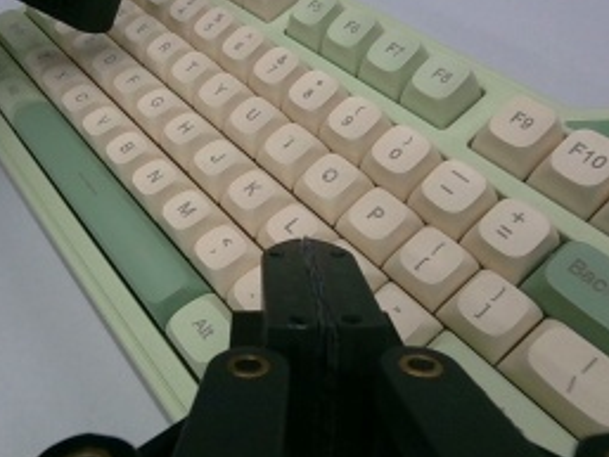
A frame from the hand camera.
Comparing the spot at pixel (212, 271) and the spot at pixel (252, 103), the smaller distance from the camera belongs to the spot at pixel (212, 271).
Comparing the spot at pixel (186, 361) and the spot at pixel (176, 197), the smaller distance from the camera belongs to the spot at pixel (186, 361).
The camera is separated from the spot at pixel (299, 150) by 16.1 cm.
